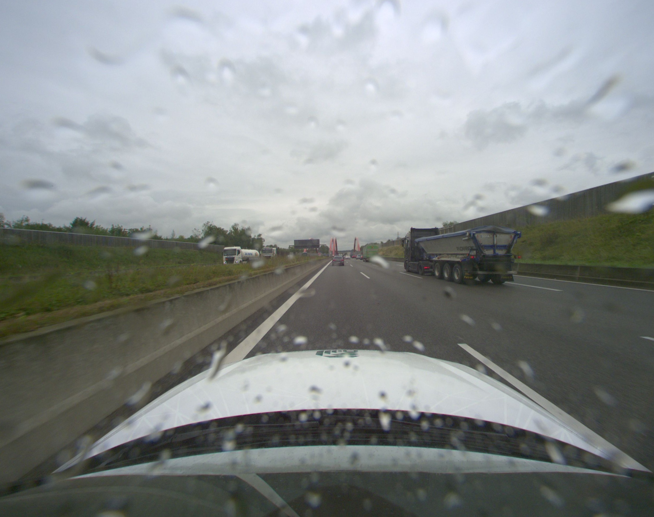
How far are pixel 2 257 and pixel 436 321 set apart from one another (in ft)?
115

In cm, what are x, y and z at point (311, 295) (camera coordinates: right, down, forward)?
(-59, 138, 990)

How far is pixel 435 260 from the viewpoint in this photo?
1878 cm

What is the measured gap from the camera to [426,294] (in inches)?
379

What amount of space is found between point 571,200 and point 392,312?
29.1 metres

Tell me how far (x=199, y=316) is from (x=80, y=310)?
60.4 inches

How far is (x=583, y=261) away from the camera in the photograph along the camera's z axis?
1685 centimetres

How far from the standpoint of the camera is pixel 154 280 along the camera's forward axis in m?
6.35

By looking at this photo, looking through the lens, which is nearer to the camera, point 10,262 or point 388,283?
point 388,283

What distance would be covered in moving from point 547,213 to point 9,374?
121 ft

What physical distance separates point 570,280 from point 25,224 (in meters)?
51.5

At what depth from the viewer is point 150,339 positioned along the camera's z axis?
3303 mm

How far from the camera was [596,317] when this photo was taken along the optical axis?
6.09 meters

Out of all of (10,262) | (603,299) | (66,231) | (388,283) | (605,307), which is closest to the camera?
(605,307)

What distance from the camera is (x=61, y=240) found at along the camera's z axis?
3062cm

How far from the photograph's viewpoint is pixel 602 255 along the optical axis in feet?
53.5

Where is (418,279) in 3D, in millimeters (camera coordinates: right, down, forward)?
(5678, 1288, 15849)

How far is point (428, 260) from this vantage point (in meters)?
19.2

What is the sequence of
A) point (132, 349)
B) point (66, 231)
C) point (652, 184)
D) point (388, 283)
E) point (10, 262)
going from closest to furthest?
point (132, 349), point (388, 283), point (652, 184), point (10, 262), point (66, 231)

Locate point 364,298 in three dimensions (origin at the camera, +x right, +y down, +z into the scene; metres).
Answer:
(1.36, 1.39, 9.18)

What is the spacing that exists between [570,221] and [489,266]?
1923 centimetres

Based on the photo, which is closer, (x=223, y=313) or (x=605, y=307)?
(x=223, y=313)

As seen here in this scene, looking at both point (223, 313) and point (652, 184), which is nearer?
point (223, 313)
